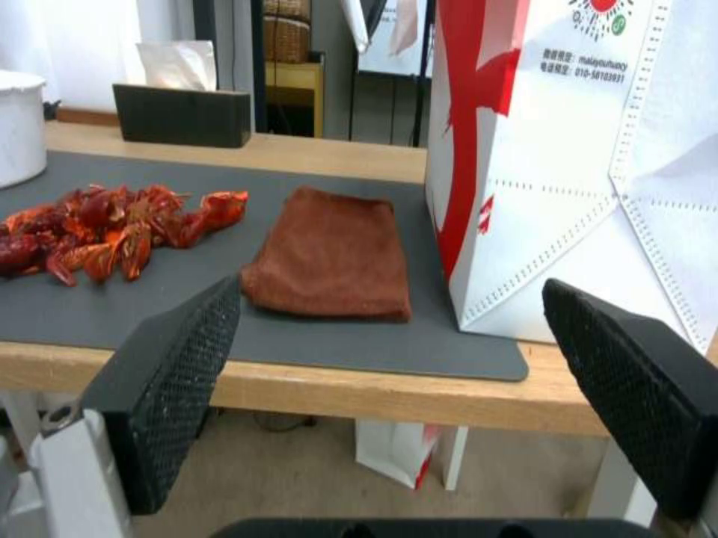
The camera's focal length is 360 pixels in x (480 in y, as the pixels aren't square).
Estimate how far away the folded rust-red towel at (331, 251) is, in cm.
34.2
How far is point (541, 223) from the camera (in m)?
0.250
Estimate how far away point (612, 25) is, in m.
0.217
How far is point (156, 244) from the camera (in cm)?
36.2
